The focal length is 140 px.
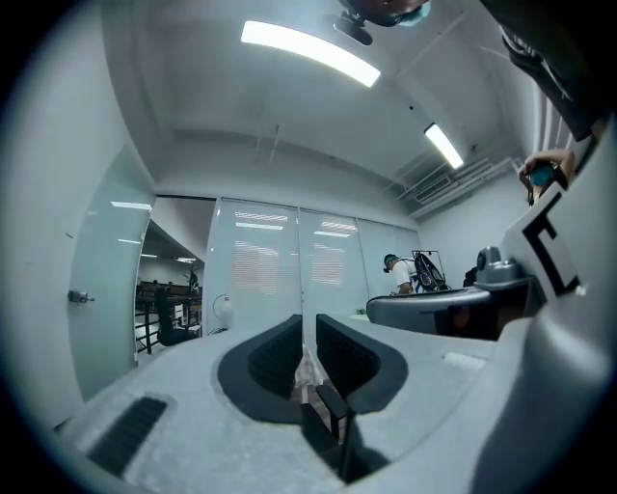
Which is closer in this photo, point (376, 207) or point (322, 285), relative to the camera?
point (322, 285)

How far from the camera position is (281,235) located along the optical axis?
1856 millimetres

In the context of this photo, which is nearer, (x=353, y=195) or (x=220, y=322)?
(x=220, y=322)

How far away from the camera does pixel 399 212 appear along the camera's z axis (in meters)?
2.999

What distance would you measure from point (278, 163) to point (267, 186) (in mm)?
527

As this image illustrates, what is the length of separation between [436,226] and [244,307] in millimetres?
4114

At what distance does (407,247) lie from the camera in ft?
9.025

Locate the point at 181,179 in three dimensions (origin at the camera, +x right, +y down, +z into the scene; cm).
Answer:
(-175.1, -90.4, 152.9)

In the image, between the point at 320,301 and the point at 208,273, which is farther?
the point at 320,301

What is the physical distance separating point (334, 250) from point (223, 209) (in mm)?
1591

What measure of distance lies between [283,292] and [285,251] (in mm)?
509

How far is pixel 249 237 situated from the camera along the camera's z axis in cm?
170.4

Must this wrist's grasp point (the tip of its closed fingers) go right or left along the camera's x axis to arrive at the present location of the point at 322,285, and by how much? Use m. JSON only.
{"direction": "right", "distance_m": 0.169}

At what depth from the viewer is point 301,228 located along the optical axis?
197.0 centimetres

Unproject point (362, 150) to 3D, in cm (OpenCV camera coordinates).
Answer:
(92.5, -164.1, 218.8)

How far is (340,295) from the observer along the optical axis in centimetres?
187.3

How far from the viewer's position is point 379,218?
2640 millimetres

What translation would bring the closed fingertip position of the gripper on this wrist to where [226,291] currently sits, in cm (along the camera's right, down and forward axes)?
(-91.6, 45.9, 132.7)

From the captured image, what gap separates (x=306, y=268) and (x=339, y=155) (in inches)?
79.86

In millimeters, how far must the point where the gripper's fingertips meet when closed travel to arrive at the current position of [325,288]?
1803

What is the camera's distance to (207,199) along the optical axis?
5.335 ft

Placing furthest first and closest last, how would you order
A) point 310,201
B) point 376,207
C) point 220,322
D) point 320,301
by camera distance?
1. point 376,207
2. point 310,201
3. point 320,301
4. point 220,322

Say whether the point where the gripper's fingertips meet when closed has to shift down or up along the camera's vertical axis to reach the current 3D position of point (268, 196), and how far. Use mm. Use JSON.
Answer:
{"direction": "up", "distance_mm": 742}

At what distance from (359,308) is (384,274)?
2.544 ft

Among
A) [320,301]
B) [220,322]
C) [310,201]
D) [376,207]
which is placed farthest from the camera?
[376,207]

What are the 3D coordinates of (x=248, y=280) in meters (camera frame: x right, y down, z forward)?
(-0.686, 0.398, 1.560)

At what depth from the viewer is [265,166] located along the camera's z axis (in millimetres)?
2069
